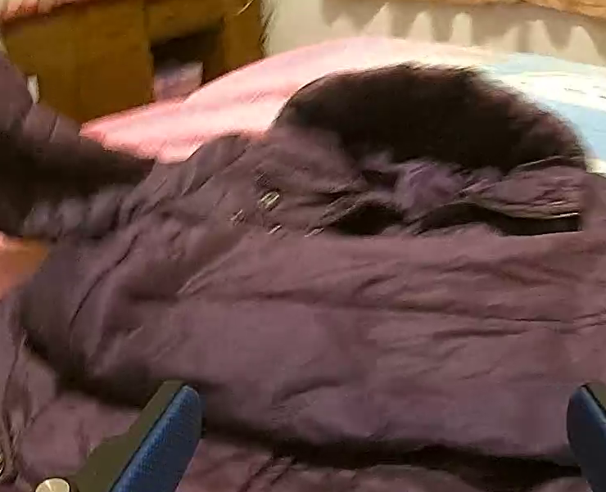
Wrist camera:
**Check whether the distance from the camera to the point at (53, 286) is below 30 cm. (Y/N)**
Y

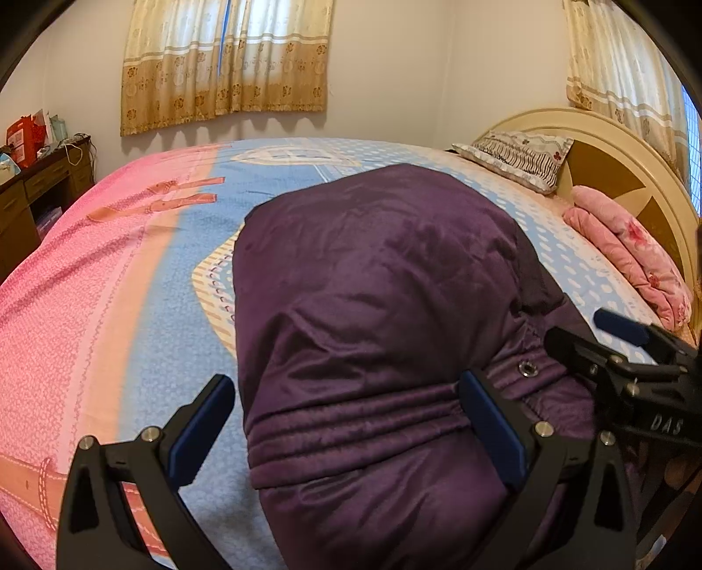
**Check whether the distance from the camera to the point at (178, 391) is below 8.4 cm. (Y/N)**
N

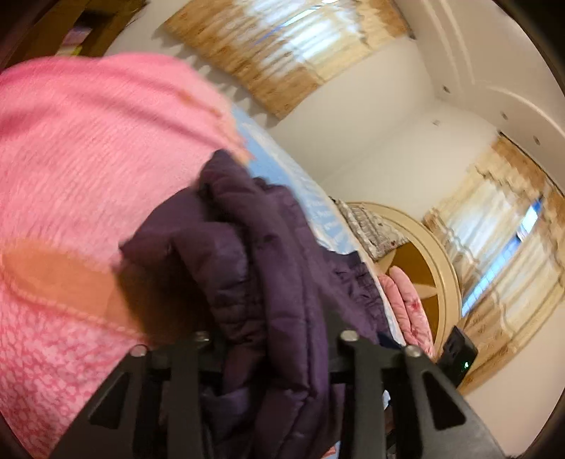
**Check whether the distance from the camera to the point at (286, 109) is below 350 cm. (Y/N)**
Y

